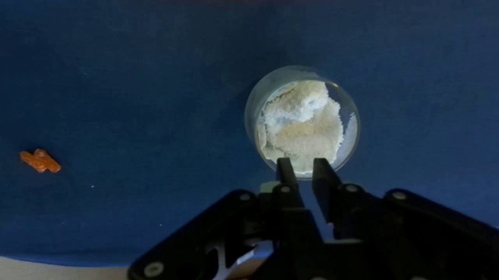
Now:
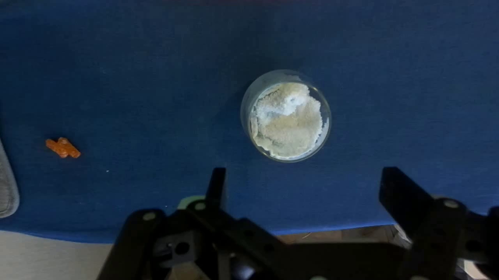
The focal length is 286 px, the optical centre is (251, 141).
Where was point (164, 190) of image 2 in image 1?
[158, 208]
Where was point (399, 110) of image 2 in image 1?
[431, 112]
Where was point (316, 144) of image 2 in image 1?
[339, 155]
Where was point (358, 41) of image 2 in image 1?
[383, 31]
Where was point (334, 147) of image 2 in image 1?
[354, 156]
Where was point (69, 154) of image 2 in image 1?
[47, 169]
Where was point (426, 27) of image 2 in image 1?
[465, 12]
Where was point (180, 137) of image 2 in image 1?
[175, 147]
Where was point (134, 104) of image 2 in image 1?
[121, 110]
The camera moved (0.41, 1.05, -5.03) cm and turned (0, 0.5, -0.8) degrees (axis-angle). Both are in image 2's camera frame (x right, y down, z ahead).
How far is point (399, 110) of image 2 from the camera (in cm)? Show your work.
Match in image 1: (431, 112)
Lens distortion: small
With the camera's turn undone = (431, 112) rotated by (0, -0.5, 0.8) degrees = (428, 115)
Shift in x = 428 − 399 = 29 px
Pixels from centre = 428 − 251 = 177 px
Depth = (focal length × move right − pixels from centre × move ahead) ÷ shift = (286 × 0.41 − 177 × (-5.03)) ÷ 29 = (117.26 − (-890.31)) ÷ 29 = 1007.57 ÷ 29 = 34.7 cm
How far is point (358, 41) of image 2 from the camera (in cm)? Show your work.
Match in image 1: (383, 31)
Lens distortion: small
With the camera's turn undone = (383, 31) rotated by (0, -0.5, 0.8) degrees = (381, 33)
Shift in x = 381 − 358 = 23 px
Pixels from centre = 381 − 251 = 130 px
Depth = (focal length × move right − pixels from centre × move ahead) ÷ shift = (286 × 0.41 − 130 × (-5.03)) ÷ 23 = (117.26 − (-653.9)) ÷ 23 = 771.16 ÷ 23 = 33.5 cm
